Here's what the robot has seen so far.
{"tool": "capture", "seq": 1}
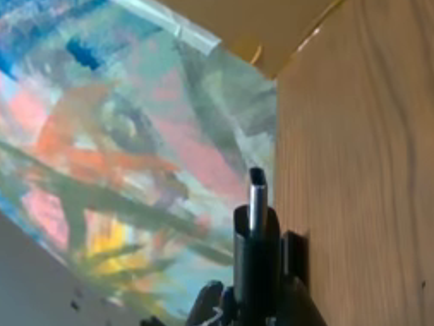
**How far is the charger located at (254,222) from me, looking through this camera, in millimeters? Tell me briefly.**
Close to 88 millimeters.

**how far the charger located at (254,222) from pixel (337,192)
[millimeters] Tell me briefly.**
approx 489 millimeters

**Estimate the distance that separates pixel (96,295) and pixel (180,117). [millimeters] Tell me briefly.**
Approximately 643 millimeters.

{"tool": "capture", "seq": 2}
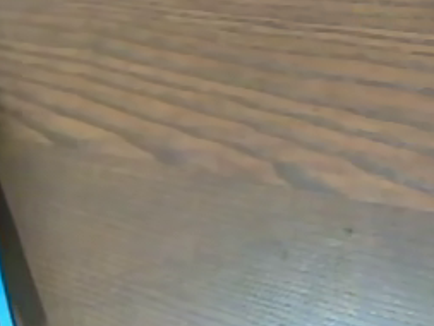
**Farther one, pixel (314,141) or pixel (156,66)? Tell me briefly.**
The farther one is pixel (156,66).

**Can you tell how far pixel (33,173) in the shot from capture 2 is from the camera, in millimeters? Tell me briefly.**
Roughly 395 millimeters from the viewpoint.

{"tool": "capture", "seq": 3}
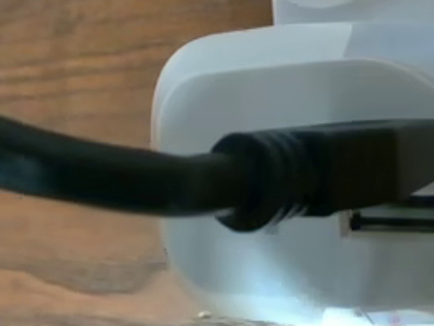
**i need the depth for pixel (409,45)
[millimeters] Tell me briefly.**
76 millimeters, roughly.

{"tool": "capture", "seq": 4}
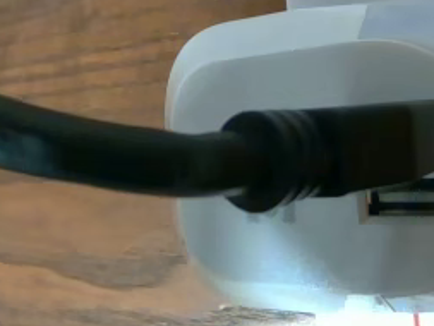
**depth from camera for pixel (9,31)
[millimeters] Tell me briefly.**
I'd say 196 millimeters.

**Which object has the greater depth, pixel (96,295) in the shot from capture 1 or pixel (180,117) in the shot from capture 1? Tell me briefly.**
Pixel (180,117) in the shot from capture 1 sits farther back.

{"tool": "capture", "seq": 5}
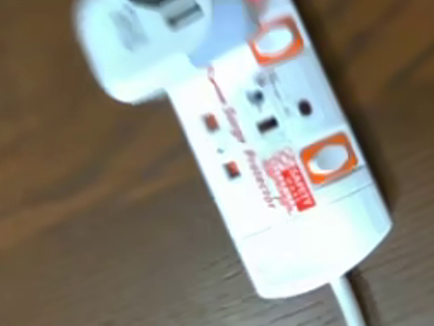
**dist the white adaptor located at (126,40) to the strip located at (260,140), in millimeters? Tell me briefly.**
Roughly 70 millimeters.

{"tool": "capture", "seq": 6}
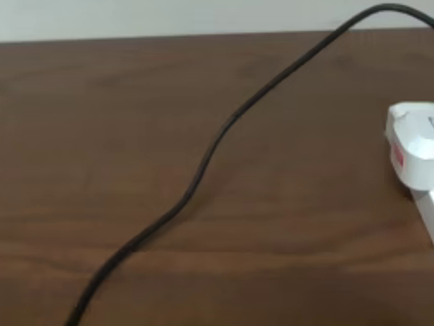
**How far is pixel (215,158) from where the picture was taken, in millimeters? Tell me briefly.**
Close to 420 millimeters.

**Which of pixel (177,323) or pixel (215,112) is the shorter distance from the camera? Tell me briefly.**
Pixel (177,323) is nearer the lens.

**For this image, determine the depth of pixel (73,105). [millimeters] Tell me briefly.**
About 500 millimeters from the camera.

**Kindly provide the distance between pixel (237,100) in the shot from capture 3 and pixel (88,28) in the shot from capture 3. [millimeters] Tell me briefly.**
About 103 millimeters, straight-line.

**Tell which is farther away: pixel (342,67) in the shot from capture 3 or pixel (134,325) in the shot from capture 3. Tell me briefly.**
Pixel (134,325) in the shot from capture 3 lies farther out.

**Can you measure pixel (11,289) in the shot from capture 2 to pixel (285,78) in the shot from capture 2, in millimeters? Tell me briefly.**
Somewhere around 237 millimeters.

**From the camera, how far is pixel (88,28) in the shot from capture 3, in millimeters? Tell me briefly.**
Somewhere near 175 millimeters.

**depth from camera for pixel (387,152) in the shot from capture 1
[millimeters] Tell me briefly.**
The camera is 515 millimeters from pixel (387,152) in the shot from capture 1.

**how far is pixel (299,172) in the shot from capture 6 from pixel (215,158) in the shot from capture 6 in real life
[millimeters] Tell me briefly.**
It's about 65 millimeters.

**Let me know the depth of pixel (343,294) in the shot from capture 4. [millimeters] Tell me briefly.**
84 millimeters or so.

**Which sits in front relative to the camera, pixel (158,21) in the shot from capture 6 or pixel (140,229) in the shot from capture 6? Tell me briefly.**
It's pixel (140,229) in the shot from capture 6.

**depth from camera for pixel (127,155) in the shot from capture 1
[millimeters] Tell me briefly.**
I'd estimate 1071 millimeters.

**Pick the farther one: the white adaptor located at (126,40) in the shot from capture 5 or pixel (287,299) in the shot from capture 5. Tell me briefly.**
Pixel (287,299) in the shot from capture 5 is the more distant one.

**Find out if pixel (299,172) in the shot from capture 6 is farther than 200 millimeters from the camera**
yes

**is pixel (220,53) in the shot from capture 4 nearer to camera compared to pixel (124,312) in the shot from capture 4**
yes

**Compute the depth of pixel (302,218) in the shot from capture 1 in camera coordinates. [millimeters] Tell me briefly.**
Approximately 600 millimeters.

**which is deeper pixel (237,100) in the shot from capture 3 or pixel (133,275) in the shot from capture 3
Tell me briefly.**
The more distant is pixel (133,275) in the shot from capture 3.

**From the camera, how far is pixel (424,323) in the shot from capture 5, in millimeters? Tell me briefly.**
Looks like 253 millimeters.

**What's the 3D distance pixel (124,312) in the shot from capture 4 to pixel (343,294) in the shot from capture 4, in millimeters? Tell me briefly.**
I'd say 116 millimeters.

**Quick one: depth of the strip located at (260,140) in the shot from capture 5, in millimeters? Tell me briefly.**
Close to 238 millimeters.

